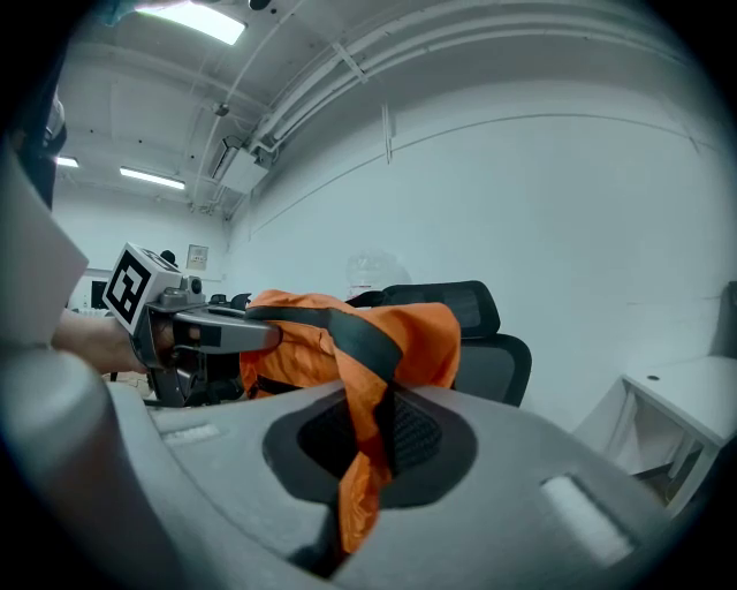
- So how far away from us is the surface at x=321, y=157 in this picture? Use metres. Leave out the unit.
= 1.53
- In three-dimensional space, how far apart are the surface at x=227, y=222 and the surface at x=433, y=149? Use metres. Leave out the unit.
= 4.75
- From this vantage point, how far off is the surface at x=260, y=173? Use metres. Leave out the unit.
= 2.01
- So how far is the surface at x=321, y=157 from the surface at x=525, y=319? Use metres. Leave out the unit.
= 2.15
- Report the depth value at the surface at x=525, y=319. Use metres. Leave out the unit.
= 0.62
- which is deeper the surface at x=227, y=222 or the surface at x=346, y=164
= surface at x=227, y=222
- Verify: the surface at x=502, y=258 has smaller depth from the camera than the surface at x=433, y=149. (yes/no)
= Yes.
